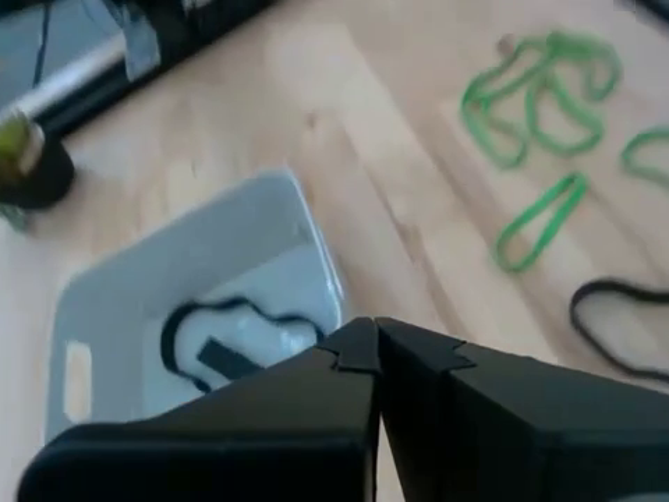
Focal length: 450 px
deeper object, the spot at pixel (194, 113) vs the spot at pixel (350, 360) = spot at pixel (194, 113)
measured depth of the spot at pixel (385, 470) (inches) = 10.0
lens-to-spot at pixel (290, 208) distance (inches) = 12.2
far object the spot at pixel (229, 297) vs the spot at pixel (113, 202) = spot at pixel (113, 202)
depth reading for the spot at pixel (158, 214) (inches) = 17.5
